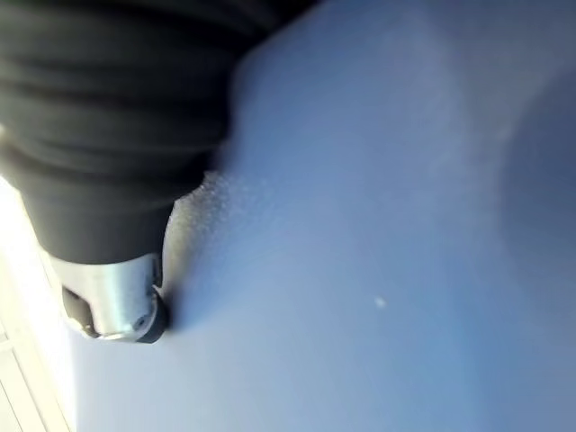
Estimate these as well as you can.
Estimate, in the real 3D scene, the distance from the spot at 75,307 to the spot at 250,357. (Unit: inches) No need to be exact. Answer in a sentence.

The distance from the spot at 75,307 to the spot at 250,357 is 2 in.

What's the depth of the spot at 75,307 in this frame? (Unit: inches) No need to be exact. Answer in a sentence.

In camera coordinates, the spot at 75,307 has a depth of 3 in.

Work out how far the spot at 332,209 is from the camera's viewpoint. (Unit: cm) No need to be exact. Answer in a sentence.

The z-distance from the camera to the spot at 332,209 is 6 cm.

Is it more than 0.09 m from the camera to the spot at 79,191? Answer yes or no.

no

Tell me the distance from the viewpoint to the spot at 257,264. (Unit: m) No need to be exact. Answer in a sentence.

The spot at 257,264 sits 0.08 m from the camera.

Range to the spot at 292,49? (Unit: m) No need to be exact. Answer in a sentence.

The camera sees the spot at 292,49 at a depth of 0.06 m.

